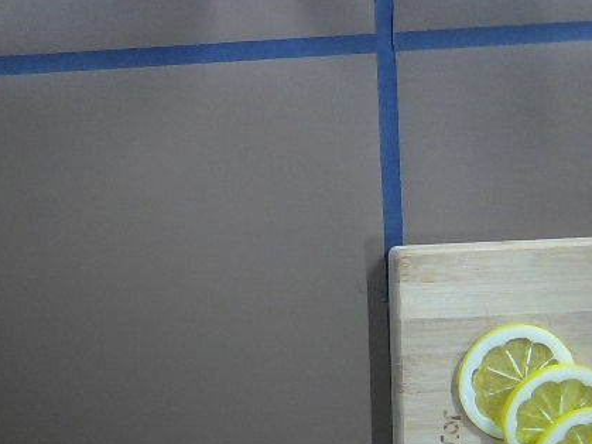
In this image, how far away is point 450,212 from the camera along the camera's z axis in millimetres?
348

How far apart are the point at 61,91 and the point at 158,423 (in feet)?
0.594

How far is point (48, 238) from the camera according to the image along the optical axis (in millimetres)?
334

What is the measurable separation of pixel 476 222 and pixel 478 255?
0.83 inches

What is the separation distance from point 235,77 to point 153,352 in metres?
0.150

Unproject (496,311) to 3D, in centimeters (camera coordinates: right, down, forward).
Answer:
(10.0, 4.5, 33.8)

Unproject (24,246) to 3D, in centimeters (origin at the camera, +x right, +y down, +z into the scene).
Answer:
(-14.1, 1.3, 33.3)

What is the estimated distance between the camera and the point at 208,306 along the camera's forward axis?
342 millimetres

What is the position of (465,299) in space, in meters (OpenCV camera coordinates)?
(0.084, 0.039, 0.337)

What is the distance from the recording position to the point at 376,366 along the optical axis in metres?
0.349

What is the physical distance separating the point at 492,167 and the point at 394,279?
0.255 feet

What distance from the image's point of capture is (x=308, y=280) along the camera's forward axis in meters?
0.345

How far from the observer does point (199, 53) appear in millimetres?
335

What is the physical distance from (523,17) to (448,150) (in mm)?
77

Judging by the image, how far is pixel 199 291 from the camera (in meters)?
0.341

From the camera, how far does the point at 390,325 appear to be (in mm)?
341

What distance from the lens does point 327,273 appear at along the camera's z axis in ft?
1.133

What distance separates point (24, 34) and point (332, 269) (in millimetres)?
200
